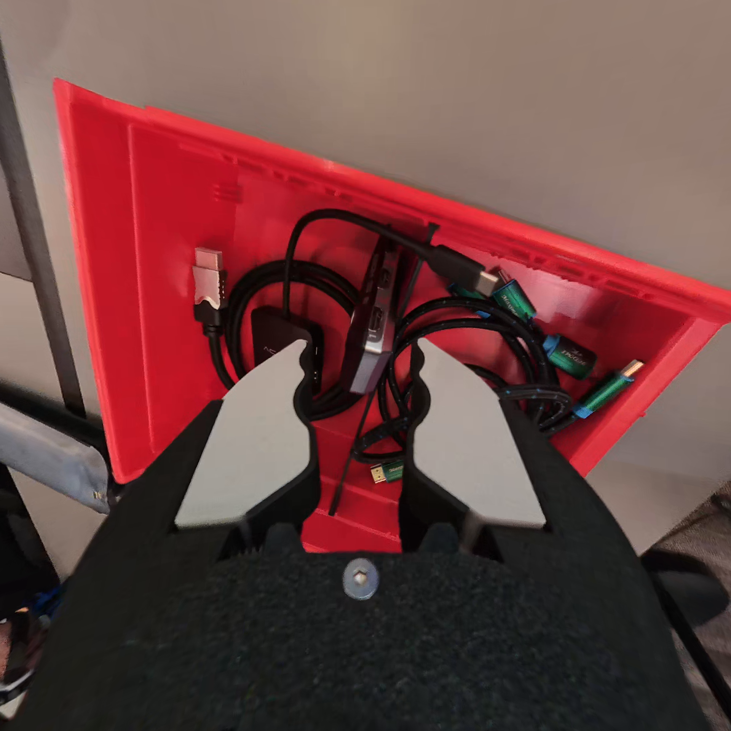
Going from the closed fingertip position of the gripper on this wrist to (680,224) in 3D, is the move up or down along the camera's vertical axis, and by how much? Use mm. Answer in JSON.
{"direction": "up", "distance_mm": 71}

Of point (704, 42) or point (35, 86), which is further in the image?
point (35, 86)

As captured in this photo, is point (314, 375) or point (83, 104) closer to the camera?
point (83, 104)

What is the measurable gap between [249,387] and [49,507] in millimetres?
644

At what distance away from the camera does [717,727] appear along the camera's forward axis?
56.80 inches

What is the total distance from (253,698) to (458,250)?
207mm

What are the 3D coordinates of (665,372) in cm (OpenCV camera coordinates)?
(15.3, 0.4, 15.7)

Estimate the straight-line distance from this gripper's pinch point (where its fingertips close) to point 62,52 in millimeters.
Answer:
270

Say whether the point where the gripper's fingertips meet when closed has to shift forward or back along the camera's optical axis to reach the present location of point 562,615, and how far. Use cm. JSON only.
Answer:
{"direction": "back", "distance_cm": 9.8}

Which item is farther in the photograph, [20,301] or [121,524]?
[20,301]

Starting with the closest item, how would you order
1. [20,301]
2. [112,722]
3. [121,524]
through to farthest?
[112,722], [121,524], [20,301]

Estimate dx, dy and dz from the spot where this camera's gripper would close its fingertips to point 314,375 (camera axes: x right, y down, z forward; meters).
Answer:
(-0.039, 0.018, 0.101)

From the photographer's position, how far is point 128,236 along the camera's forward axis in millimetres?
151

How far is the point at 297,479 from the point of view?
68 mm

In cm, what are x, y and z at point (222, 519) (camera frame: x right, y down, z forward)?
(-2.9, 3.1, 6.1)

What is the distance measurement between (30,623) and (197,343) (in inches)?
28.59

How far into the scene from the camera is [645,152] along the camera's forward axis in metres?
0.164

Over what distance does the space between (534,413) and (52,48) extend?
381 millimetres

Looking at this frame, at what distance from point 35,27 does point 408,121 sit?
239 mm

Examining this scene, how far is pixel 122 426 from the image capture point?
0.189 metres

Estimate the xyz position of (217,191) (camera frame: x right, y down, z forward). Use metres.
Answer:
(-0.090, -0.105, 0.186)

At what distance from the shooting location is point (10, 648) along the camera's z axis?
19.68 inches

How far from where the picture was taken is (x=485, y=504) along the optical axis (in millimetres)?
64

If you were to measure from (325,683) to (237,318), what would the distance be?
0.230m

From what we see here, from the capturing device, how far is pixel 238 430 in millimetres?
81

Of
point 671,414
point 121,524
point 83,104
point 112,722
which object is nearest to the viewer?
point 112,722

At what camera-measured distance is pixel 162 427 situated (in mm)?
221
